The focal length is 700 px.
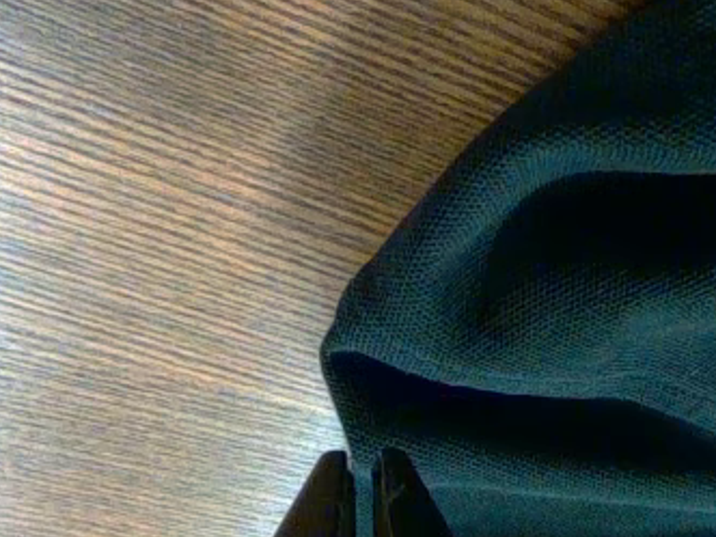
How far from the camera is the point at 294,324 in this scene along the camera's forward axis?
0.137 meters

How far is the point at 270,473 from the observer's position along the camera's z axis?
0.158 metres

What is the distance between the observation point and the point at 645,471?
0.151 metres

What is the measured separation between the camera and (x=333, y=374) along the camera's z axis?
0.138 meters

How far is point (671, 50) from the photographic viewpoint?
0.344 feet

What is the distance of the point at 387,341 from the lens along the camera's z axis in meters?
0.130

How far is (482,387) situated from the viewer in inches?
5.43

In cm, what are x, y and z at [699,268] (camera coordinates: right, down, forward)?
(5.9, 0.0, 12.0)

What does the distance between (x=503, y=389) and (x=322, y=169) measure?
57mm

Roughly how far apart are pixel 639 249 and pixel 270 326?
0.228ft

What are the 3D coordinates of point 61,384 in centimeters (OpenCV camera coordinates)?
(-6.0, 2.3, 14.3)

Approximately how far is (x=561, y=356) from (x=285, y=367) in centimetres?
5.4

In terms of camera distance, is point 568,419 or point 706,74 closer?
point 706,74

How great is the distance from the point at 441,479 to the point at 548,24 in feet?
0.297

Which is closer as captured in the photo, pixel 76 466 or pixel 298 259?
pixel 298 259

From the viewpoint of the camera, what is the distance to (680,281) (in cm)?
12.1

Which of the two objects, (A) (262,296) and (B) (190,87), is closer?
(B) (190,87)

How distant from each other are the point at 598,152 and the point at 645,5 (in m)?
0.024

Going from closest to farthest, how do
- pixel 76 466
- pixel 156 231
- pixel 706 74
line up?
1. pixel 706 74
2. pixel 156 231
3. pixel 76 466

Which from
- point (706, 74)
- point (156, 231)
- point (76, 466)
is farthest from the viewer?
point (76, 466)

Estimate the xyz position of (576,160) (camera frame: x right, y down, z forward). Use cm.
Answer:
(3.5, -1.7, 11.1)

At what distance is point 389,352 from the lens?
13.2 cm

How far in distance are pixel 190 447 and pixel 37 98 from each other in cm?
7.9
